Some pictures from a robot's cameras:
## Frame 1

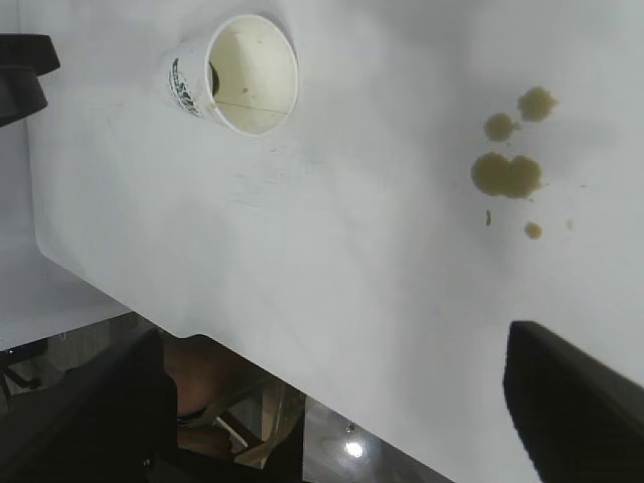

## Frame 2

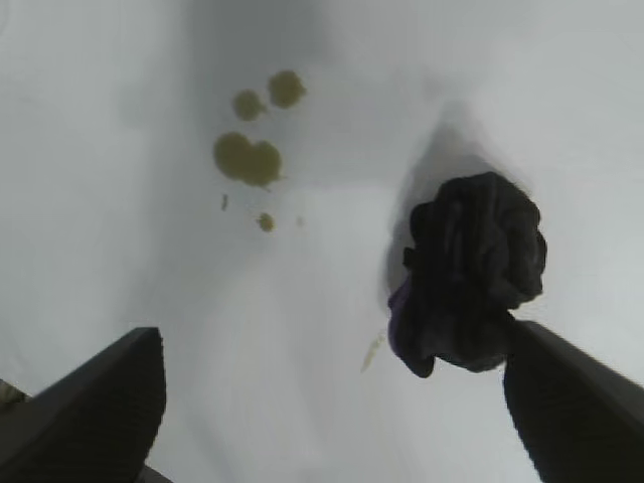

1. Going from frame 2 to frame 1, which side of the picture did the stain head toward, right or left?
Right.
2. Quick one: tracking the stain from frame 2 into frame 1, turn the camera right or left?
Right.
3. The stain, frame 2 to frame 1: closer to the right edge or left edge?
Right edge.
